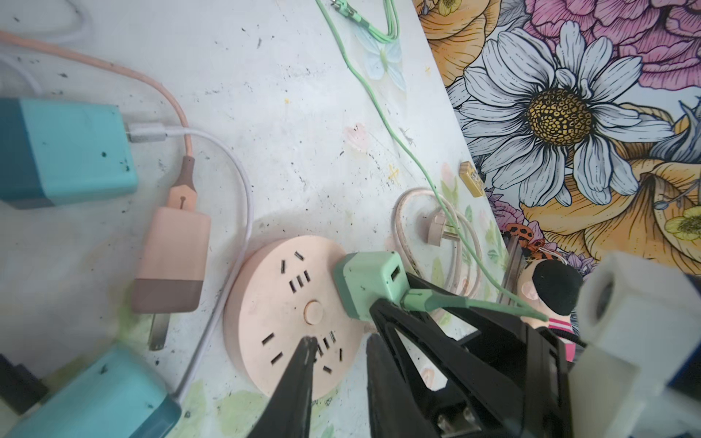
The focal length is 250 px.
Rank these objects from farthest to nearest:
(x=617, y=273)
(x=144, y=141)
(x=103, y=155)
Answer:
1. (x=144, y=141)
2. (x=103, y=155)
3. (x=617, y=273)

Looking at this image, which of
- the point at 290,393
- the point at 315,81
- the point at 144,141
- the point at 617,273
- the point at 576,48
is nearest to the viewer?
the point at 290,393

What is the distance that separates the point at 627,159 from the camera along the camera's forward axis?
1.328 feet

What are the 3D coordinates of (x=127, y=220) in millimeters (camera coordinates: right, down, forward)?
(-120, 5, 138)

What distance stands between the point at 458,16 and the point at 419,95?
215 millimetres

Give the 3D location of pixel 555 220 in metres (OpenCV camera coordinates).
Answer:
(0.439, 0.018, 0.504)

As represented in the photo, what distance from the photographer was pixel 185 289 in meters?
0.116

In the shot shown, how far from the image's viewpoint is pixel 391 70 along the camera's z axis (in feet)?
1.137

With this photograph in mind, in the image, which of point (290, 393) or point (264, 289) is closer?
point (290, 393)

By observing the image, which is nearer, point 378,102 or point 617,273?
point 617,273

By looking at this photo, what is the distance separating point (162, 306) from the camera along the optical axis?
11.0cm

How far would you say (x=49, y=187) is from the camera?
4.09 inches

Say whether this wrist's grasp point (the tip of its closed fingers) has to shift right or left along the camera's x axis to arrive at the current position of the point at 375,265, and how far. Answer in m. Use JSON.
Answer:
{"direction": "right", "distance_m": 0.022}

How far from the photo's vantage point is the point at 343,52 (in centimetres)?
28.3

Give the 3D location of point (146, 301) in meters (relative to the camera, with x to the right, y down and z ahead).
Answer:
(-0.084, 0.037, 0.106)

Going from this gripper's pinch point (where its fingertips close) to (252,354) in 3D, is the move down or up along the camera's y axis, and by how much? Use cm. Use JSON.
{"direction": "down", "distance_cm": 2.5}

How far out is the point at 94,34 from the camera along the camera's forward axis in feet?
0.471

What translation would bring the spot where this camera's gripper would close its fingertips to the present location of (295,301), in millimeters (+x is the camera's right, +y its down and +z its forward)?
(-30, 5, 67)

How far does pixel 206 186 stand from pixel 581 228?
2.118 ft

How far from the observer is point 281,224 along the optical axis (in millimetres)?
198

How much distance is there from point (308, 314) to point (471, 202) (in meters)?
0.381

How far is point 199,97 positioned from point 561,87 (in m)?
0.545

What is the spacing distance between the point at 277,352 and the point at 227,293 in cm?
4.9

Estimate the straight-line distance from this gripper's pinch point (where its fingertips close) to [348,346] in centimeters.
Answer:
9.9

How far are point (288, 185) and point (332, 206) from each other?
1.83 inches

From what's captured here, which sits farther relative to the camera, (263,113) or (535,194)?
(535,194)

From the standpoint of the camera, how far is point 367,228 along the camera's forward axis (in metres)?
0.259
